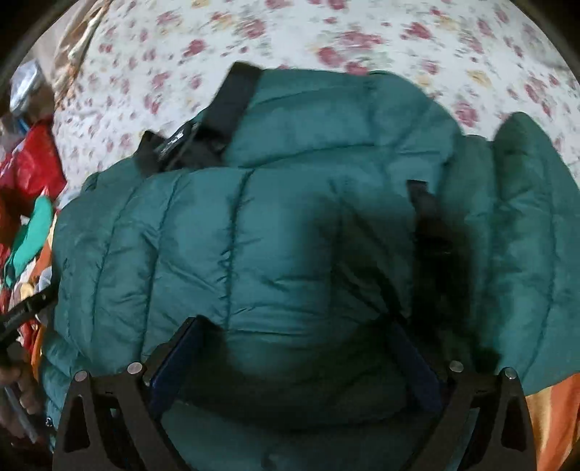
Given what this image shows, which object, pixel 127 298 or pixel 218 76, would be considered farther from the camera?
pixel 218 76

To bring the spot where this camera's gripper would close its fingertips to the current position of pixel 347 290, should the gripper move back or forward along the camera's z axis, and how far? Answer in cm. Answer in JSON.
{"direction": "back", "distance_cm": 3.1}

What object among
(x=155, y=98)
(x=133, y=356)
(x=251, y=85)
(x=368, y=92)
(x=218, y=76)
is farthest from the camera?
(x=155, y=98)

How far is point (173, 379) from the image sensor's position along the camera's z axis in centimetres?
7.0

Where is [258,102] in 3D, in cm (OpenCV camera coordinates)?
(-2.7, -12.4, 14.8)

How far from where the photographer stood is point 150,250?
0.117 meters

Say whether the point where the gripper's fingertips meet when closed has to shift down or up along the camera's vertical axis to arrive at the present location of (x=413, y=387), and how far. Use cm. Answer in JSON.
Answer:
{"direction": "down", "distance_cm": 1.8}

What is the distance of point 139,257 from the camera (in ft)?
0.372

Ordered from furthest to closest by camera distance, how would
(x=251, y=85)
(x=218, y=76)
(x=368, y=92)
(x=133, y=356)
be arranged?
(x=218, y=76) → (x=251, y=85) → (x=368, y=92) → (x=133, y=356)

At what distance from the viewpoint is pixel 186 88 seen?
200mm

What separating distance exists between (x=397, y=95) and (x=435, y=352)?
160mm

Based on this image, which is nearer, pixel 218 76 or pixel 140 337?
pixel 140 337

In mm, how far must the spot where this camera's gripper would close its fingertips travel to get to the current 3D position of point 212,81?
267

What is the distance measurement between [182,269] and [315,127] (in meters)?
0.124

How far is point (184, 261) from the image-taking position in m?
0.110

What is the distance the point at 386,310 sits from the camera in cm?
9.7

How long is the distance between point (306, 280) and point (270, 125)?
119 mm

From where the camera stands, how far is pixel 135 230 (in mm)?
119

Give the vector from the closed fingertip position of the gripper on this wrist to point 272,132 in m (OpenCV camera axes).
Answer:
(-0.015, -0.127, 0.016)

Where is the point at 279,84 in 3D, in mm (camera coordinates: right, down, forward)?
(-10, -141, 144)

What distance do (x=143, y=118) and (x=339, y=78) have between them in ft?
0.945

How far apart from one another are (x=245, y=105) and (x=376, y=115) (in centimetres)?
10.1

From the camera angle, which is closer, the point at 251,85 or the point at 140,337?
the point at 140,337

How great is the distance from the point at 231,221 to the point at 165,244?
0.144 ft

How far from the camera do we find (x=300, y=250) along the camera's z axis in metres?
0.101

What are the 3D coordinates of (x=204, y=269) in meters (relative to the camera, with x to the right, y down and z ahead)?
(-0.044, 0.007, 0.108)

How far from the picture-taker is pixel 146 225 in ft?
0.391
